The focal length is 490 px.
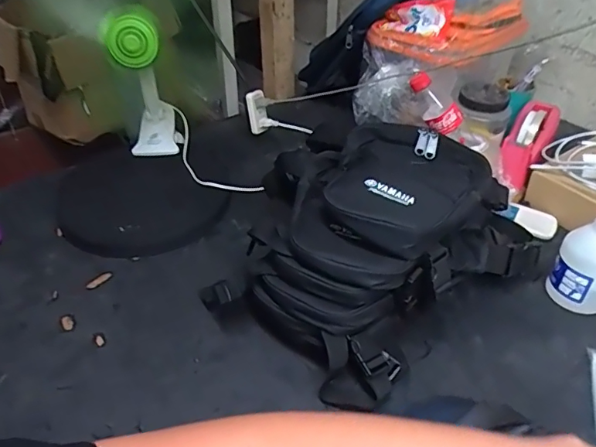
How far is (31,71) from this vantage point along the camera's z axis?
1.166 m

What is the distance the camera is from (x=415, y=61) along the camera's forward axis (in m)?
0.847

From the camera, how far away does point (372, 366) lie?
535 millimetres

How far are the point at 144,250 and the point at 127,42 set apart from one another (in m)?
0.317

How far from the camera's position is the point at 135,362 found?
0.590 meters

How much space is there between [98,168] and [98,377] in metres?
0.436

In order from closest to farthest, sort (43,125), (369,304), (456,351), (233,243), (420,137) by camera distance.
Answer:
(369,304)
(456,351)
(420,137)
(233,243)
(43,125)

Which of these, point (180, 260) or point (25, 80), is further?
point (25, 80)

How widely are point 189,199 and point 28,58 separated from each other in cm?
65.6

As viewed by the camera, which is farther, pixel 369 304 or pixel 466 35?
pixel 466 35

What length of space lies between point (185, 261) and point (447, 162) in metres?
0.413

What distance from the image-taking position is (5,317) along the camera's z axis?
0.628 metres

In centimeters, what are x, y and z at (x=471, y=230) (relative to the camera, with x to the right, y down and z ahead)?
(24.0, 0.9, 67.4)

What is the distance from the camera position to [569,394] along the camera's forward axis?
0.550 m

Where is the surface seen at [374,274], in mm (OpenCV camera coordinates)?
(81, 54, 515)

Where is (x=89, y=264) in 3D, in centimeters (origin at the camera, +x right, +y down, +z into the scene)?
(-30.8, 6.1, 71.4)

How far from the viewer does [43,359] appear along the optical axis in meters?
0.595

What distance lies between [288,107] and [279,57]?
0.363 meters

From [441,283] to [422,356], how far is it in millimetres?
107

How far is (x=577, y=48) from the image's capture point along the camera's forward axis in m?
1.052

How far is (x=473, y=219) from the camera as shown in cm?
67.5

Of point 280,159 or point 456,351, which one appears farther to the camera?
point 280,159

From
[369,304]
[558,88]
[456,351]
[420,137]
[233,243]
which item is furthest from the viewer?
[558,88]
